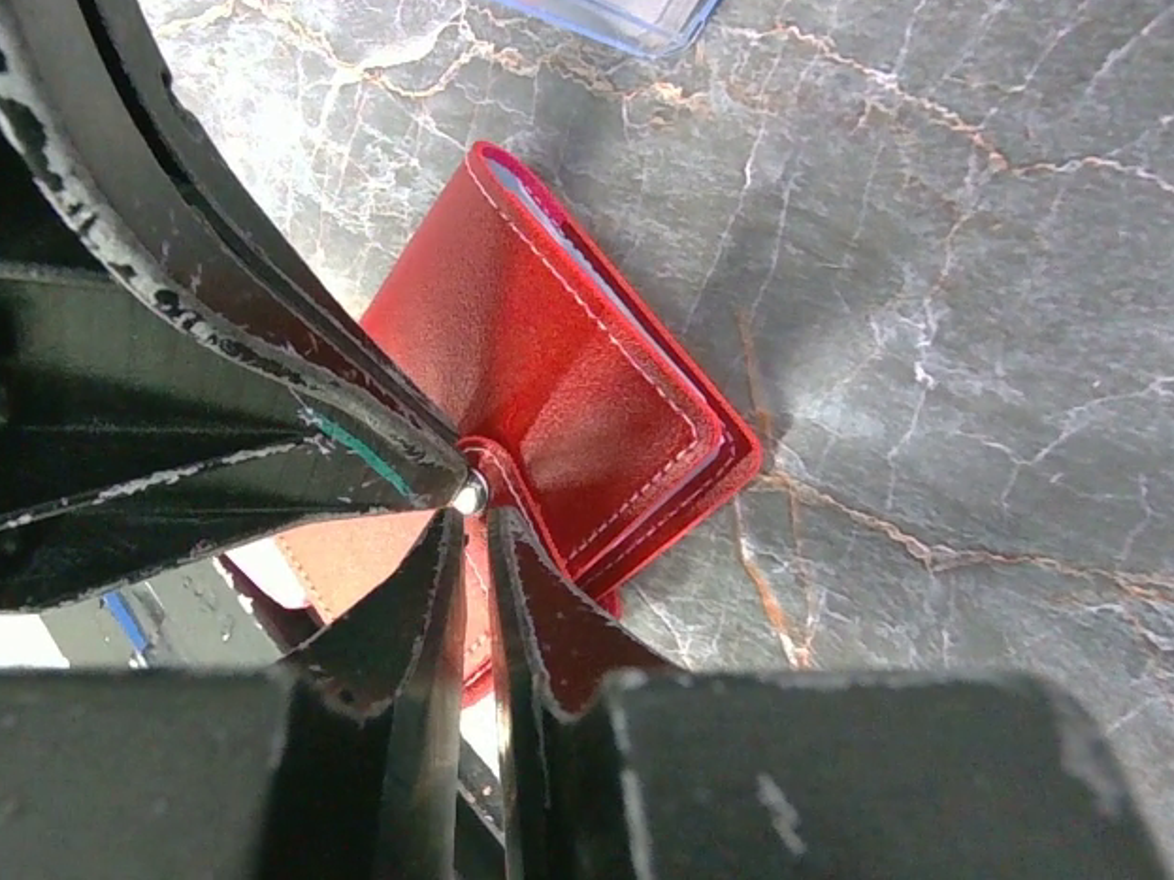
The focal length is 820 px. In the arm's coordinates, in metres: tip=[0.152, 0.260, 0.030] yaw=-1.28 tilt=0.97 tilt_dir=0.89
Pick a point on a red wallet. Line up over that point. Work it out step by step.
Red wallet: pixel (607, 441)
Spot straight below the gripper: (549, 502)
Offset right in the image ≈ 0.023 m
Offset up in the image ≈ 0.016 m
Image right, in the arm's axes = (cos(yaw), sin(yaw)) = (cos(-1.28), sin(-1.28)) = (0.287, -0.958)
Image up, in the arm's axes = (-sin(yaw), cos(yaw)) = (0.958, 0.287)
Move = offset right × image right + offset up × image up = 0.023 × (0.287, -0.958) + 0.016 × (0.958, 0.287) = (0.022, -0.017) m
Goal = tip + move = (0.152, 0.260) + (0.022, -0.017) = (0.174, 0.243) m
Distance to move = √(0.022² + (-0.017)²) = 0.028 m
Already lined up (within 0.02 m)? 0.028 ≥ 0.02, so no
